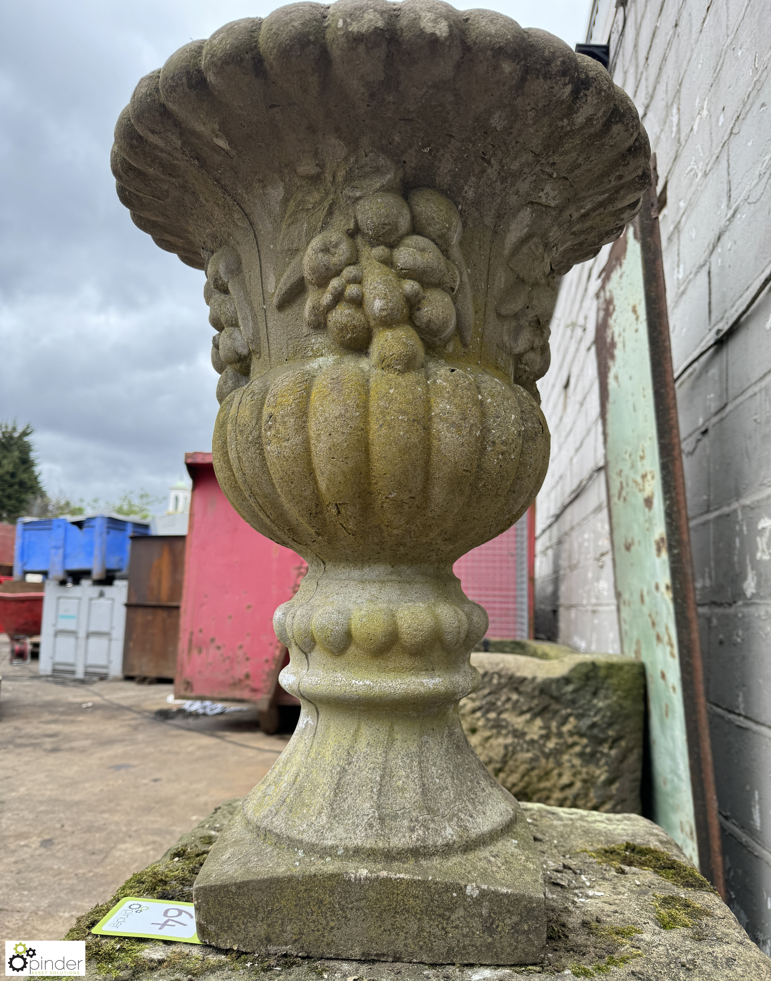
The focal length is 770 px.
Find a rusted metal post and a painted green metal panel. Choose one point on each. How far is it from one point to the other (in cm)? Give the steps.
Rusted metal post: pixel (678, 538), depth ≈ 195.2 cm
Painted green metal panel: pixel (640, 530), depth ≈ 216.0 cm
Difference in the image plane ≈ 2.7 cm
Depth difference = 216.0 − 195.2 = 20.8 cm
Distance = √(difference in the image plane² + depth difference²) = √(2.7² + 20.8²) = 21.0 cm
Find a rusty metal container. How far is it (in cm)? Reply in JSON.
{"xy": [232, 602], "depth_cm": 432.4}
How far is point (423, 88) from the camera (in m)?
1.371
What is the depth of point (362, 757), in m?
1.456
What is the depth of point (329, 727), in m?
1.493
